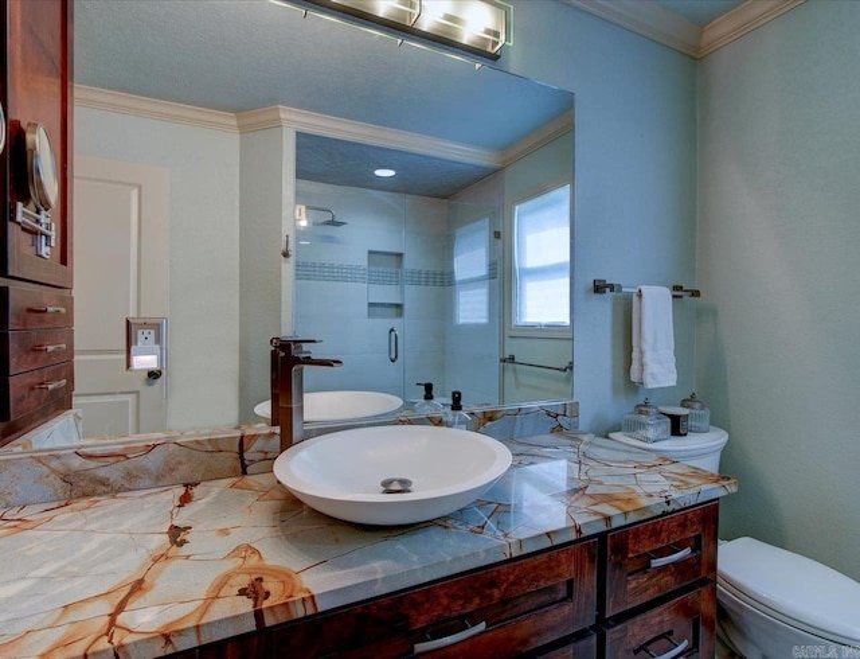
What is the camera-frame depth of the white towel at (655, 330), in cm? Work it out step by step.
Opposite edges: (653, 285), (653, 389)
True size across the line of sight ≈ 39.7 cm
Size in the image = 389 - 285 = 104 px
Focal length ≈ 420 px
Distance from the camera = focal length × true size / size in the image = 420 × 39.7 / 104 = 160.3 cm
